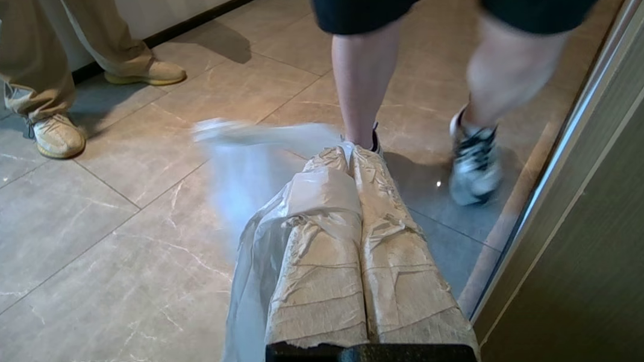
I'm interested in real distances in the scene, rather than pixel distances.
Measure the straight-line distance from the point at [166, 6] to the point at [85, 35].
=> 0.53m
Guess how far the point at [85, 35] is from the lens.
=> 1.26m
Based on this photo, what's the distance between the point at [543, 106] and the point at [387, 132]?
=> 0.57m
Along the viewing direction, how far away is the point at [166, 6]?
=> 1.70m
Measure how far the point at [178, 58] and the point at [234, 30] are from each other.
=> 0.33m
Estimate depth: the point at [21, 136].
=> 1.27m
